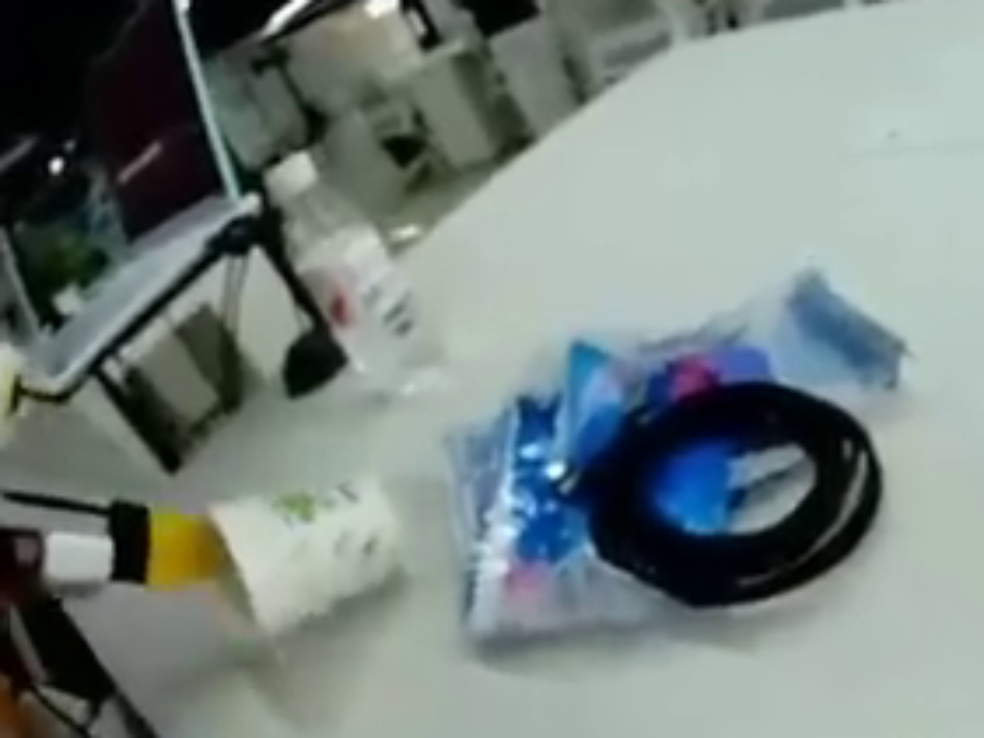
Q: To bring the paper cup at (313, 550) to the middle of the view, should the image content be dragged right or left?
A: right
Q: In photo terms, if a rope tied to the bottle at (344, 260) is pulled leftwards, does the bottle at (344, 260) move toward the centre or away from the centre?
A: away from the centre
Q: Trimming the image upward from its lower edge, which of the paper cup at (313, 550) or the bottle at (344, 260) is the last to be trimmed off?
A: the bottle
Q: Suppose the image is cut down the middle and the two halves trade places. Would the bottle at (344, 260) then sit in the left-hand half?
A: no
